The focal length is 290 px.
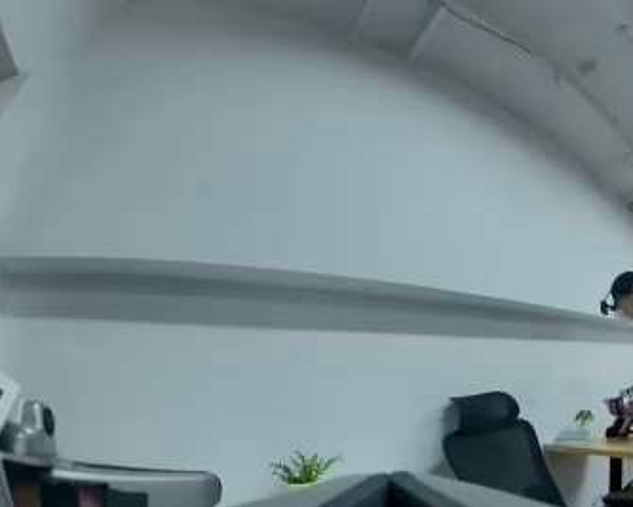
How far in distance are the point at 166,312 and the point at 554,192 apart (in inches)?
94.16

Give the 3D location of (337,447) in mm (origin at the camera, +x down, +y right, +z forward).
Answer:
(656, 47, 835)

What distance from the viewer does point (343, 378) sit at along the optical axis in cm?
95.2

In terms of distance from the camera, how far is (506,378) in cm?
109.6

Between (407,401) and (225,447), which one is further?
(407,401)

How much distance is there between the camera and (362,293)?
3.628ft

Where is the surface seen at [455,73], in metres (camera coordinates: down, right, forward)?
(-1.364, 0.911, 1.854)

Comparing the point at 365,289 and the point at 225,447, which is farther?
the point at 365,289

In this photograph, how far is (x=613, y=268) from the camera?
1.593 metres

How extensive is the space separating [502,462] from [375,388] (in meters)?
0.575

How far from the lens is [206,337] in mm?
926

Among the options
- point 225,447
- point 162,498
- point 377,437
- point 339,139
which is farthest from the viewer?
point 339,139

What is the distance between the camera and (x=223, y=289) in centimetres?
101.2

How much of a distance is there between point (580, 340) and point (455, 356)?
47.35 inches

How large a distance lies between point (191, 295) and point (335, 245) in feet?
1.704

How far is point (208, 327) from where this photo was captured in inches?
37.07

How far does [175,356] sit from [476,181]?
1562 millimetres

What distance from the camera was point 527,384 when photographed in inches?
43.56

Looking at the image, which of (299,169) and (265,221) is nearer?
(265,221)

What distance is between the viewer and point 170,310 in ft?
3.087

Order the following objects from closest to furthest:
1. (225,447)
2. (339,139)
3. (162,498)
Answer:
(162,498) → (225,447) → (339,139)

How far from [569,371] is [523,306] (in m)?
0.669

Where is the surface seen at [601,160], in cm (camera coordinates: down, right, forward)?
(-114.9, 270.6, 203.7)
